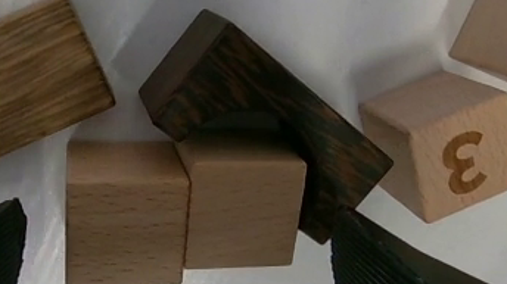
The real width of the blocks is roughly three centimetres.
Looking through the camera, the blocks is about fourteen centimetres away.
